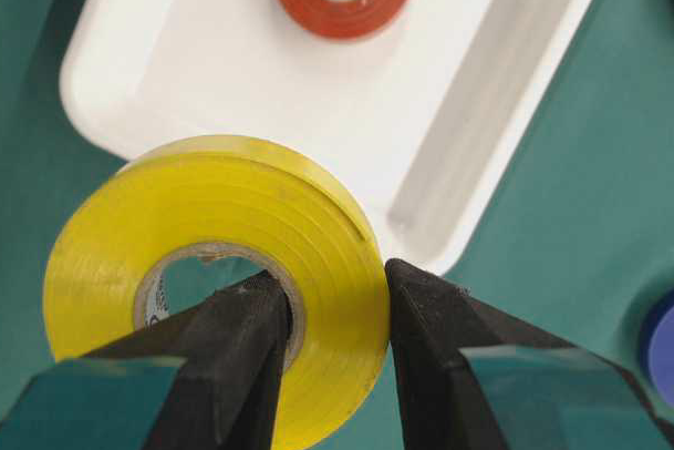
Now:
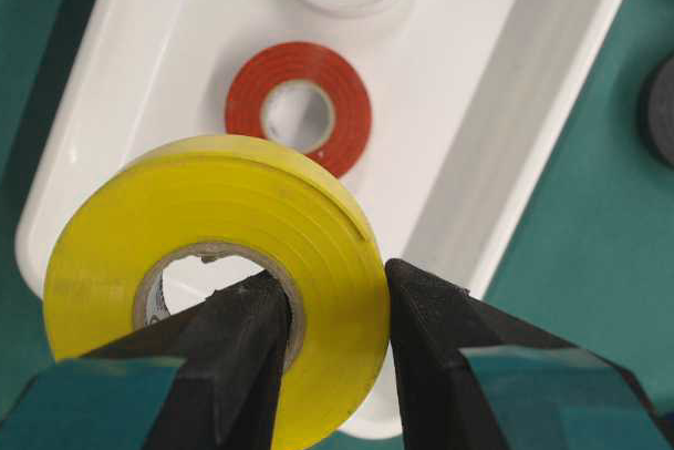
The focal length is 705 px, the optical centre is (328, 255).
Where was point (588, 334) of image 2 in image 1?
[613, 201]
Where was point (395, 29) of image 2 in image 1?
out of view
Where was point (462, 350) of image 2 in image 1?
on the gripper
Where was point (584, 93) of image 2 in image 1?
out of view
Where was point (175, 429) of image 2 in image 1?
on the gripper
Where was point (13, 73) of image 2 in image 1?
out of view
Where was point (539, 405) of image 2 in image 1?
on the gripper
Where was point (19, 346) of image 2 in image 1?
[52, 197]
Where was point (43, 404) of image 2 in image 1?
on the gripper
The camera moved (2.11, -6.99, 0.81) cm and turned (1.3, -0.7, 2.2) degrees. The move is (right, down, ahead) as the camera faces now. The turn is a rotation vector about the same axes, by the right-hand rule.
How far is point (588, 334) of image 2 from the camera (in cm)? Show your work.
Match in image 1: (613, 201)
Lens distortion: small
Without the rotation = (613, 201) rotated by (-1.3, 0.7, -2.2) degrees = (621, 206)
Parallax in y = 206 − 334 = -128 px
Pixels from centre = 206 − 255 = -49 px
Depth = (focal length × move down − pixels from centre × move ahead) / parallax = (705 × (-6.99) − (-49) × 0.81) / (-128) = (-4927.95 − (-39.69)) / (-128) = -4888.26 / (-128) = 38.2 cm
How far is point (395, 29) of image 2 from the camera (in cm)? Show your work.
Match in image 1: out of view, so can't triangulate
Estimated depth ≈ 36.4 cm
